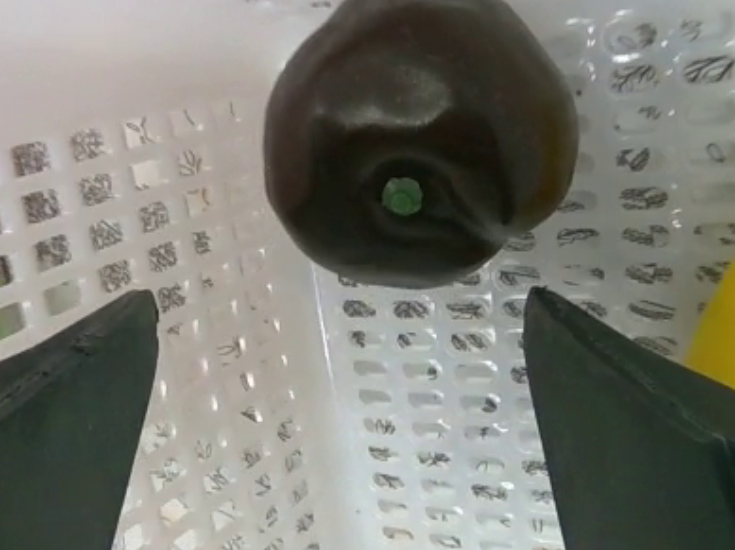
farthest of the point at (550,46) and the point at (439,369) - the point at (439,369)
3D distance between the point at (167,333) and the point at (46,316) - 32 millimetres
closer one (the point at (53,426), the point at (369,526)) - the point at (53,426)
depth of the point at (516,46) - 136 millimetres
line length the point at (53,426) to the point at (550,46) - 134 millimetres
